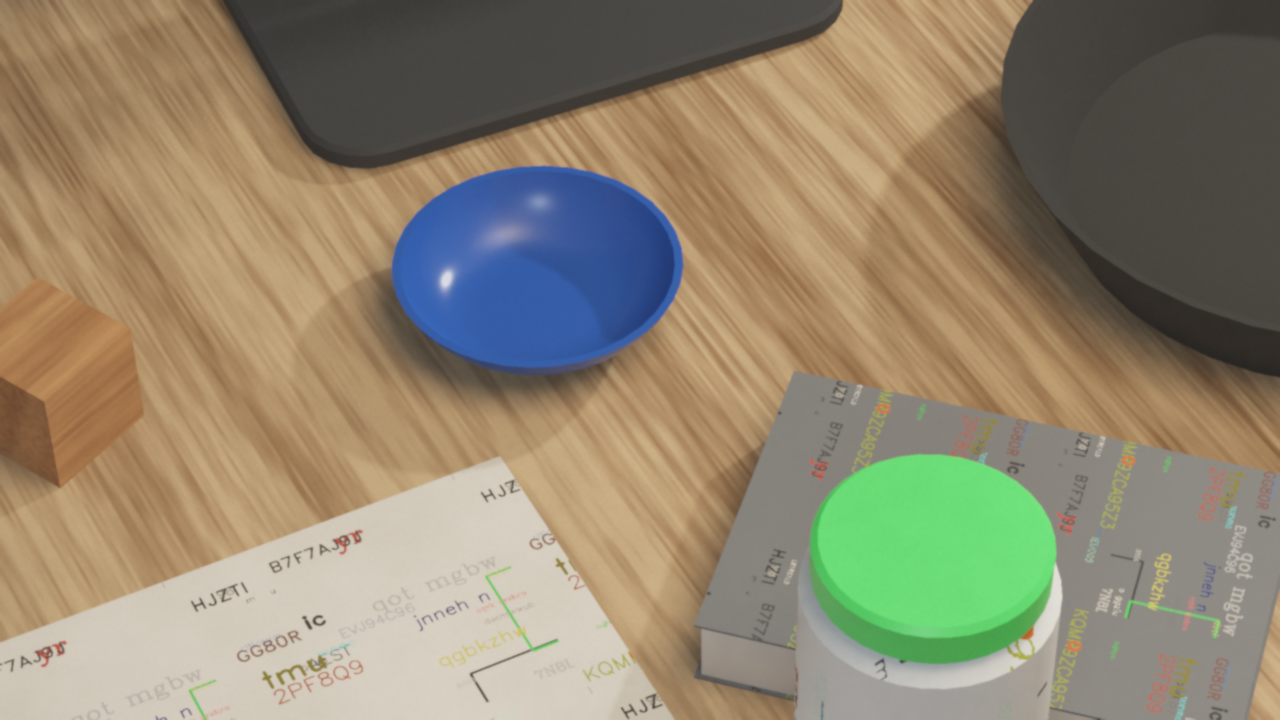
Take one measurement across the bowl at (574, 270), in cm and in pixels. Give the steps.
Actual size ~ 10.1 cm
Edge pixels: (392, 270), (682, 270)
Apparent size = 682 - 392 = 290 px
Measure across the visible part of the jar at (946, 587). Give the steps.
Actual size ~ 7.3 cm
Edge pixels: (798, 587), (1060, 587)
Apparent size = 1060 - 798 = 262 px
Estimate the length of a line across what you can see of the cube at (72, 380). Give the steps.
Actual size ~ 6.1 cm
Edge pixels: (72, 296), (72, 477)
Apparent size = 477 - 296 = 181 px
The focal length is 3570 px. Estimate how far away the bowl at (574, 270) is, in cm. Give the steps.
Distance from the camera = focal length * actual size / apparent size = 3570 * 10.1 / 290 = 124.3 cm
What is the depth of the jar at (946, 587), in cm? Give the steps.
Distance from the camera = focal length * actual size / apparent size = 3570 * 7.3 / 262 = 99.5 cm
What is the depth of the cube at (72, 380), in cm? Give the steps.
Distance from the camera = focal length * actual size / apparent size = 3570 * 6.1 / 181 = 120.3 cm
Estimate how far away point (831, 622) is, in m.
0.98
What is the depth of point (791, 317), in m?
1.25
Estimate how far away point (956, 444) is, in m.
1.18
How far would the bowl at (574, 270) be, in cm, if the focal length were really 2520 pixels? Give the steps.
Distance from the camera = focal length * actual size / apparent size = 2520 * 10.1 / 290 = 87.8 cm
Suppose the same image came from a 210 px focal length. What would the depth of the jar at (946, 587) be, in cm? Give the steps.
Distance from the camera = focal length * actual size / apparent size = 210 * 7.3 / 262 = 5.9 cm
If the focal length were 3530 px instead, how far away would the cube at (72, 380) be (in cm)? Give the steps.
Distance from the camera = focal length * actual size / apparent size = 3530 * 6.1 / 181 = 119.0 cm
